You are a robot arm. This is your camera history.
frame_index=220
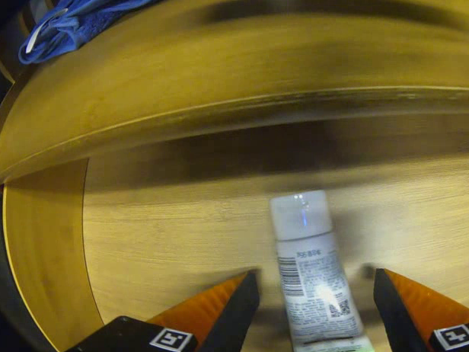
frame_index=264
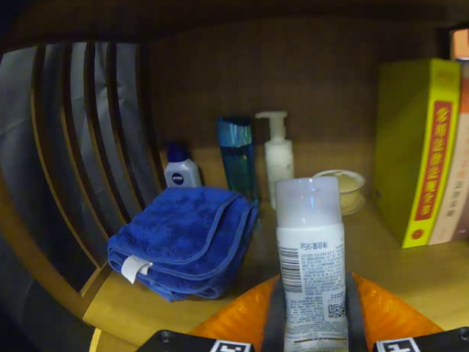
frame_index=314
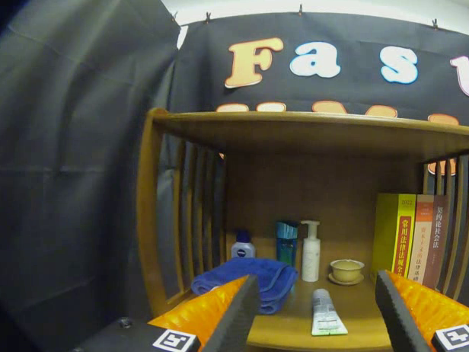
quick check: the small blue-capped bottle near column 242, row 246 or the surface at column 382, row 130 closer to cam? Of the surface at column 382, row 130 and the small blue-capped bottle near column 242, row 246, the one nearer the lens is the surface at column 382, row 130.
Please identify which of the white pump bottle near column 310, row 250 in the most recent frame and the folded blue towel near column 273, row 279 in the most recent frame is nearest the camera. The white pump bottle near column 310, row 250 in the most recent frame and the folded blue towel near column 273, row 279 in the most recent frame differ in depth, and the closer of them is the folded blue towel.
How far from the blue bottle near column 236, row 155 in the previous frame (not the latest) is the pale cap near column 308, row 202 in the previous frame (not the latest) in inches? The real-world distance between the pale cap near column 308, row 202 in the previous frame (not the latest) and the blue bottle near column 236, row 155 in the previous frame (not the latest) is approximately 12.7 inches.
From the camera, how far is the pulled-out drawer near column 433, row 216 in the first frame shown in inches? The pulled-out drawer near column 433, row 216 in the first frame shown is at a depth of 4.9 inches.
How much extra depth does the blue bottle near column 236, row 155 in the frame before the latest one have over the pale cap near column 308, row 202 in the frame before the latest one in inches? Relative to the pale cap near column 308, row 202 in the frame before the latest one, the blue bottle near column 236, row 155 in the frame before the latest one is further back by 12.5 inches.
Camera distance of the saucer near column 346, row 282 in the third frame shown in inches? The distance between the lens and the saucer near column 346, row 282 in the third frame shown is 21.4 inches.
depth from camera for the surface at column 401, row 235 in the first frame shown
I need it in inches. In camera coordinates, the surface at column 401, row 235 in the first frame shown has a depth of 5.2 inches.
